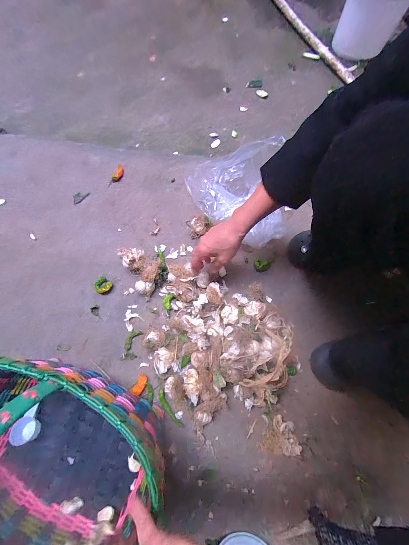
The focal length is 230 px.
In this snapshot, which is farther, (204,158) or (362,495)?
(204,158)

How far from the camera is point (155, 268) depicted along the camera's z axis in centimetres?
53.1

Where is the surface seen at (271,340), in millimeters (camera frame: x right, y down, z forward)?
(142, 143, 481)

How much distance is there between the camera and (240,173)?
60.3 centimetres

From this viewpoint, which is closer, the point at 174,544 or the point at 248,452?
the point at 174,544

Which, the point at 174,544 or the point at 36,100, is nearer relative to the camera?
the point at 174,544

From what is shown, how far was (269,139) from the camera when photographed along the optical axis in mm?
495

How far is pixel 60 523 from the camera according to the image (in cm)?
40.6

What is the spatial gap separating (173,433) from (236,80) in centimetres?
107.8

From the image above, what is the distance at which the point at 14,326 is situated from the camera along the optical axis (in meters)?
0.532

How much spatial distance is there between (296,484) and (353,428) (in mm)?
161

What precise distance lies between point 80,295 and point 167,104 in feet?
2.309

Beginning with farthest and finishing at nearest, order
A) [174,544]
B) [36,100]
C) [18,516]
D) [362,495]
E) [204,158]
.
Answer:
1. [36,100]
2. [204,158]
3. [362,495]
4. [18,516]
5. [174,544]

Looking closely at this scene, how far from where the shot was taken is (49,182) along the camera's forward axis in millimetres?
641

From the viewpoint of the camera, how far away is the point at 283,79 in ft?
2.627

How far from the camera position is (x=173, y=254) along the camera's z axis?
1.930 ft

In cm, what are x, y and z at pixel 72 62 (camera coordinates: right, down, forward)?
(-47.5, -75.4, 81.7)

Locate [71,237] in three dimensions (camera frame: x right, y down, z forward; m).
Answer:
(-0.351, -0.092, 0.599)

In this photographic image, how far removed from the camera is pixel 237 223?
40.1cm

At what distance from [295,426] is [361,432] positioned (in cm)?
13.4

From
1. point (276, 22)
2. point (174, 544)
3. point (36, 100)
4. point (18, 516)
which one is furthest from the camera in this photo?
point (276, 22)

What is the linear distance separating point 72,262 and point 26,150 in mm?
397

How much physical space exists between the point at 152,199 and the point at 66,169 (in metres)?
0.275
